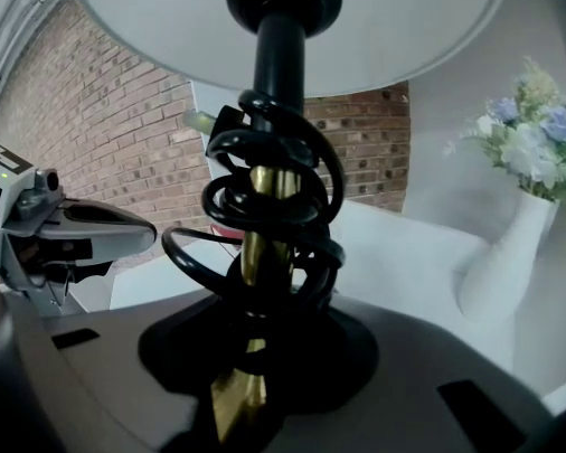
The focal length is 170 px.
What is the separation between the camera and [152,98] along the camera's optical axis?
46.0cm

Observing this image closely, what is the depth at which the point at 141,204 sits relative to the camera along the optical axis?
70.0 cm

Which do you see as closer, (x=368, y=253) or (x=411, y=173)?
(x=368, y=253)

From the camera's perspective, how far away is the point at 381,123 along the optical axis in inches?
23.36

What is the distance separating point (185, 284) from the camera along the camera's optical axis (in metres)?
0.33

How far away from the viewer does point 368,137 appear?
622mm

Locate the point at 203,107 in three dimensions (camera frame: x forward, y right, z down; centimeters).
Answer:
(33.6, -20.0, -29.9)

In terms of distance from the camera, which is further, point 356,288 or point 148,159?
point 148,159

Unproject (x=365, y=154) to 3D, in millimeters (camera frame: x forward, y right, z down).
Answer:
(661, 362, -299)

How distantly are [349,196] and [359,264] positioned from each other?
0.50m

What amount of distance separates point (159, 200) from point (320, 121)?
0.82 meters

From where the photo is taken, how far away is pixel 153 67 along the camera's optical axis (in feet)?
1.28

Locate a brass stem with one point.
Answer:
(269, 257)

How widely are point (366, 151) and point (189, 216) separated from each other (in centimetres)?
87.1

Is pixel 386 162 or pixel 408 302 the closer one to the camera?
pixel 408 302

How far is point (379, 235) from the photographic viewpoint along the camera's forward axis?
366mm

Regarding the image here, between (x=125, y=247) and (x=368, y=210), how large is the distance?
0.43 meters

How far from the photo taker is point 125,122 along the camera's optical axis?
0.49m
